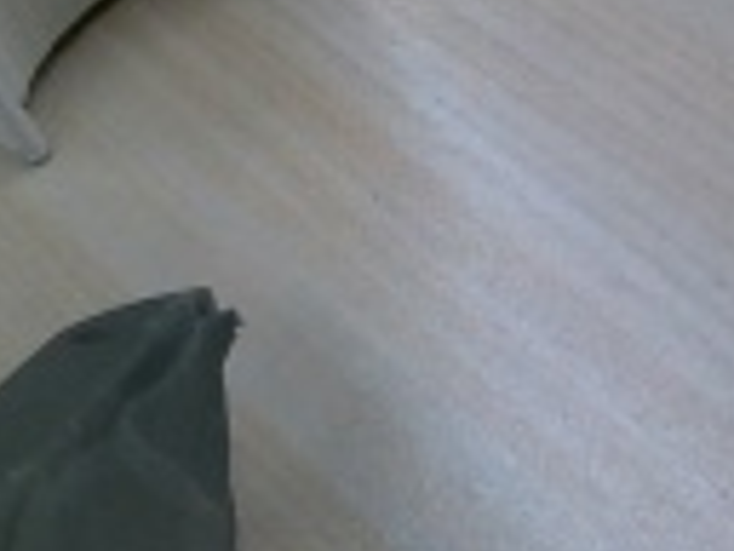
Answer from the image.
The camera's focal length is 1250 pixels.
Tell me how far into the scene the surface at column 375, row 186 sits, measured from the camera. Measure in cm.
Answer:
Roughly 12.2 cm from the viewpoint.
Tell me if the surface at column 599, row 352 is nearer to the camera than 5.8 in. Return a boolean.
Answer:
true
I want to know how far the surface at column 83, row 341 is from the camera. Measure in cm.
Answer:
It's roughly 8.6 cm from the lens.
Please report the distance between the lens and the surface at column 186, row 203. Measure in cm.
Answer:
Approximately 12.5 cm.
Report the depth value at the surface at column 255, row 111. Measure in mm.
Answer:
Approximately 129 mm.
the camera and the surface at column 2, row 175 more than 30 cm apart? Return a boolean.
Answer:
false
